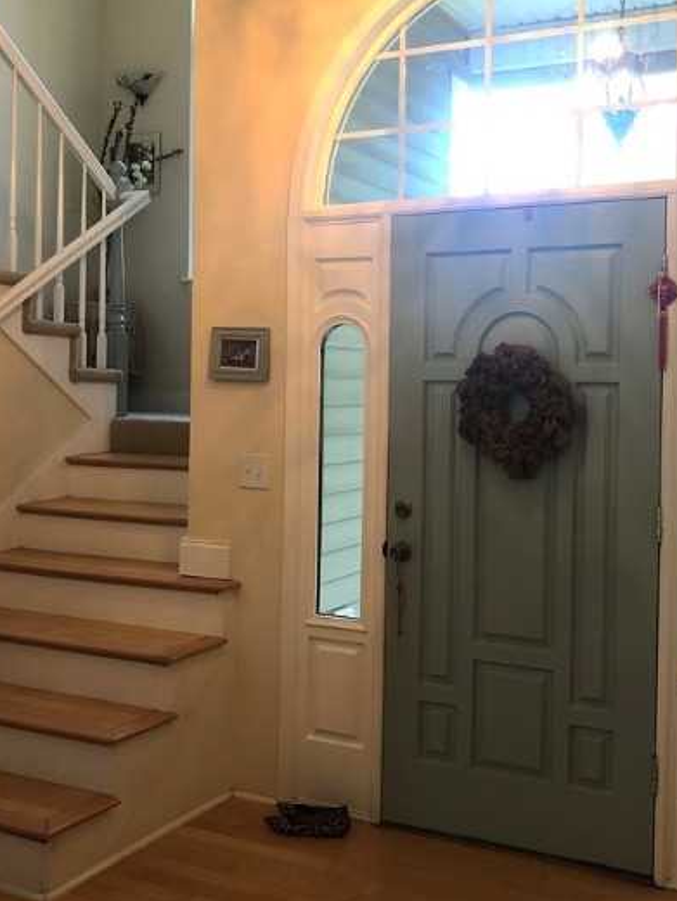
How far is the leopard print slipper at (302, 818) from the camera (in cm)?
357.6
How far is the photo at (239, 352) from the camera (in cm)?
384.2
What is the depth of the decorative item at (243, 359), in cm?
384.2
